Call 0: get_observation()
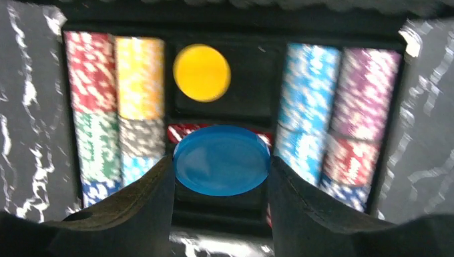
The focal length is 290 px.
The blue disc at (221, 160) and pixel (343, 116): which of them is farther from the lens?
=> Pixel (343, 116) is the more distant one.
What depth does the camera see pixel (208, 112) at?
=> 279 mm from the camera.
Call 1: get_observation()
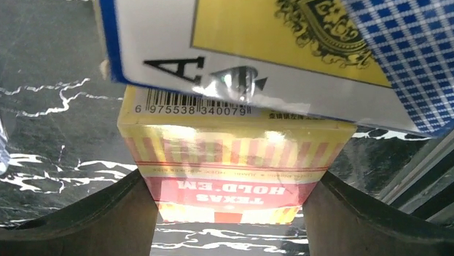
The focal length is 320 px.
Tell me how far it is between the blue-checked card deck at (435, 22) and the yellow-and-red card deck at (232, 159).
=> I'd say 62 mm.
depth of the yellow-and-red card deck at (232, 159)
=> It's 97 mm away.
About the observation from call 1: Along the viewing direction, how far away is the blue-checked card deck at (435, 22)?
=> 56 mm.
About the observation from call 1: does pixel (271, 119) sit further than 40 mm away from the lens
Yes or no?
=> Yes
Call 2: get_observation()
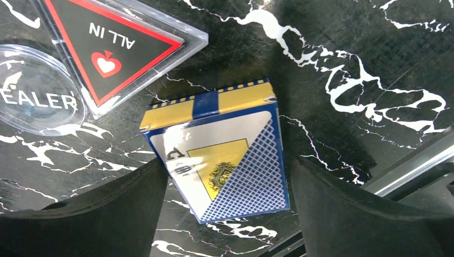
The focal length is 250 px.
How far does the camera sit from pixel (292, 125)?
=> Pixel (292, 125) sits about 145 mm away.
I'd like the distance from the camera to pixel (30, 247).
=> About 52 mm.
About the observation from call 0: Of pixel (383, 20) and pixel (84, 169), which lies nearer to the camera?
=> The closer one is pixel (383, 20).
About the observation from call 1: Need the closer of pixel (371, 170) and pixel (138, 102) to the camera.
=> Pixel (138, 102) is nearer.
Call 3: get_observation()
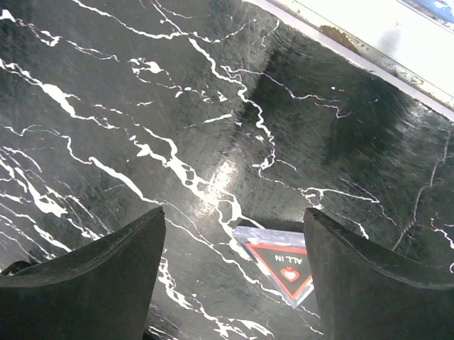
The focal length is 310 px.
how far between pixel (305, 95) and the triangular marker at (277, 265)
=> Close to 109 mm.
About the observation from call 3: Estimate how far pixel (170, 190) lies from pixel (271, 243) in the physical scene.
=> 77 mm
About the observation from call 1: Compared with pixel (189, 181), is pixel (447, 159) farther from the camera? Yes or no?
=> Yes
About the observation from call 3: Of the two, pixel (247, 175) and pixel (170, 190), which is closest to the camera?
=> Pixel (247, 175) is closest.
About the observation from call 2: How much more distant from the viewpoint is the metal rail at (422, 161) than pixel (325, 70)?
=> By about 52 mm.
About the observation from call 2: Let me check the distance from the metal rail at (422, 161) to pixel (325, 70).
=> Close to 119 mm.
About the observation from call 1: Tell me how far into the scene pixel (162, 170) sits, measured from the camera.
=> Maybe 105 mm.
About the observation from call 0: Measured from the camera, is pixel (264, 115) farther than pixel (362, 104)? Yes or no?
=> Yes
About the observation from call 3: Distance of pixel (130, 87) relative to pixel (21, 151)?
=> Roughly 145 mm.
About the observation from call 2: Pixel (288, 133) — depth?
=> Somewhere near 149 mm.
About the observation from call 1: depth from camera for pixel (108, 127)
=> Roughly 134 mm from the viewpoint.
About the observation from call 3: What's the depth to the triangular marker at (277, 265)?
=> The camera is 195 mm from the triangular marker at (277, 265).
